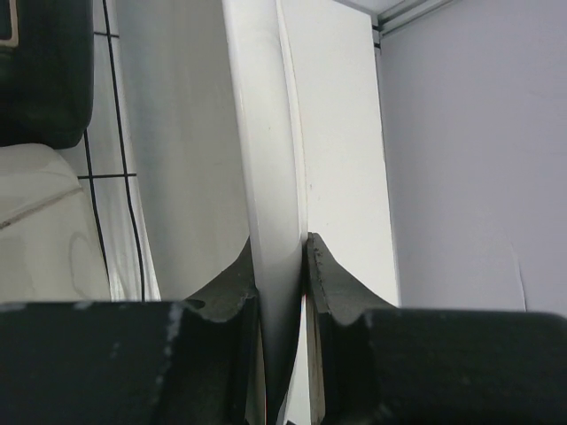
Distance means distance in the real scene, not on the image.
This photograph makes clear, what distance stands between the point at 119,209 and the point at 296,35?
0.315 m

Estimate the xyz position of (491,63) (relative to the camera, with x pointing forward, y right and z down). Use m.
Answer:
(0.487, 0.290, -0.215)

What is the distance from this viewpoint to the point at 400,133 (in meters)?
0.602

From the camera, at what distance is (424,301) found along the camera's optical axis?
59.7cm

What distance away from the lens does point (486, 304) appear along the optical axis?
522 mm

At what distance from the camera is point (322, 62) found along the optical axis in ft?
1.574

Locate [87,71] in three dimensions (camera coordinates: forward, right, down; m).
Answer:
(0.256, -0.150, -0.107)

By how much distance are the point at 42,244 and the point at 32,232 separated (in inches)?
0.46

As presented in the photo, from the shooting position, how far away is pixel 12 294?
256 mm

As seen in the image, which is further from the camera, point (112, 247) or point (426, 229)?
point (426, 229)

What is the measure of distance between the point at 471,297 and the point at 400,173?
0.233 metres

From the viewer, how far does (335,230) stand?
1.559 ft

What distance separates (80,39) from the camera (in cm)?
24.9

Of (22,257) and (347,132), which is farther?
(347,132)

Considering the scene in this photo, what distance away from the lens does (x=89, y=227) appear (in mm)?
292

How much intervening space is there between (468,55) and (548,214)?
0.256 meters

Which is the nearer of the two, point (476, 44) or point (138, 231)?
point (138, 231)
